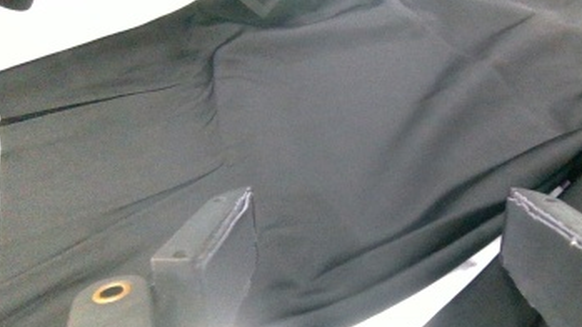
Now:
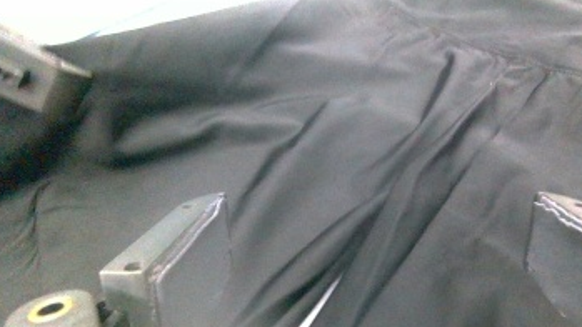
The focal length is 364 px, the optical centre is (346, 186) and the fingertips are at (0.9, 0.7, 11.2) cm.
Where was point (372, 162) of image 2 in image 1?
[581, 90]
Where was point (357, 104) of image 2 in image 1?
[564, 25]
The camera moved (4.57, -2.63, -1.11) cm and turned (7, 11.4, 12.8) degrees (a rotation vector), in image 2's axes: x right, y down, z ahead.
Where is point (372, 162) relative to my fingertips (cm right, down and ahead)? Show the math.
Match in image 1: (581, 90)
Lens distortion: small
Corrected for the turn = (581, 90) rotated by (-7, -11.4, -12.8) degrees = (466, 107)
Shift in x = 466 - 372 = 94 px
Pixels from centre = 466 - 346 = 120 px
Depth = (focal length × move right - pixels from centre × move ahead) / shift = (364 × 4.57 - 120 × (-1.11)) / 94 = (1663.48 - (-133.2)) / 94 = 1796.68 / 94 = 19.1 cm
Right of the camera = (x - centre x) × depth / focal length = (372 - 346) × 19.1 / 364 = 1.4 cm
Down from the camera = (y - centre y) × depth / focal length = (162 - 186) × 19.1 / 364 = -1.3 cm
Offset = (right, down, depth) - fingertips = (1.4, -1.3, 19.1) - (0.9, 0.7, 11.2) = (0.5, -2.0, 7.9) cm
Between the fingers? no
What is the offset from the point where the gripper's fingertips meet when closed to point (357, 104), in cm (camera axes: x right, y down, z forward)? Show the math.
Match in image 1: (564, 25)
Lens distortion: small
Corrected for the turn = (564, 25) rotated by (-7, -11.4, -12.8) degrees = (438, 55)
Shift in x = 438 - 357 = 81 px
Pixels from centre = 438 - 346 = 92 px
Depth = (focal length × move right - pixels from centre × move ahead) / shift = (364 × 4.57 - 92 × (-1.11)) / 81 = (1663.48 - (-102.12)) / 81 = 1765.6 / 81 = 21.8 cm
Right of the camera = (x - centre x) × depth / focal length = (357 - 346) × 21.8 / 364 = 0.7 cm
Down from the camera = (y - centre y) × depth / focal length = (104 - 186) × 21.8 / 364 = -4.9 cm
Offset = (right, down, depth) - fingertips = (0.7, -4.9, 21.8) - (0.9, 0.7, 11.2) = (-0.2, -5.6, 10.6) cm
Between the fingers? no
